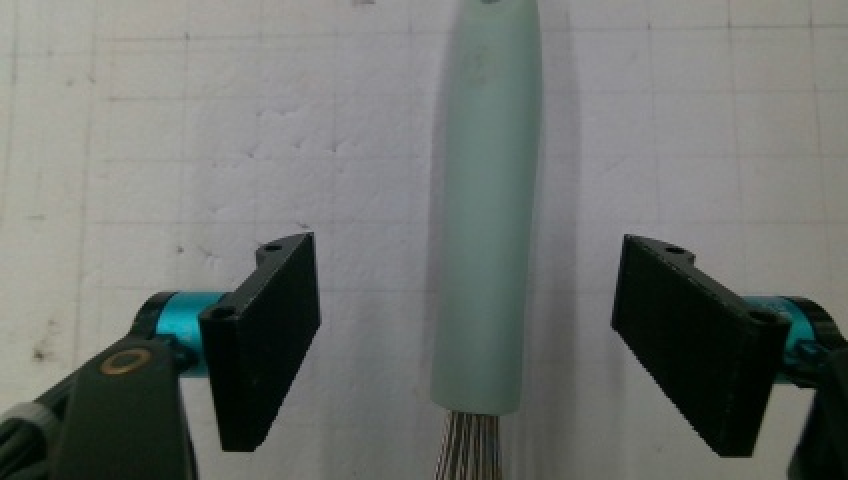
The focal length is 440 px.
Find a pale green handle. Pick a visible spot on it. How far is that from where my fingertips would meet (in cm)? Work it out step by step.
Where the fingertips would meet: pixel (461, 268), depth ≈ 11.4 cm
Pale green handle: pixel (497, 75), depth ≈ 10.8 cm
Ahead = object depth − fingertip depth = 10.8 − 11.4 = -0.6 cm
Right of the fingertips ≈ 0.9 cm
Down from the fingertips ≈ -4.9 cm
Distance = √(ahead² + right² + down²) = √((-0.6)² + 0.9² + (-4.9)²) = 5.0 cm
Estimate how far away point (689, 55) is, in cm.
12.9
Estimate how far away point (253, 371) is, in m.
0.069
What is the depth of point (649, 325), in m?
0.086
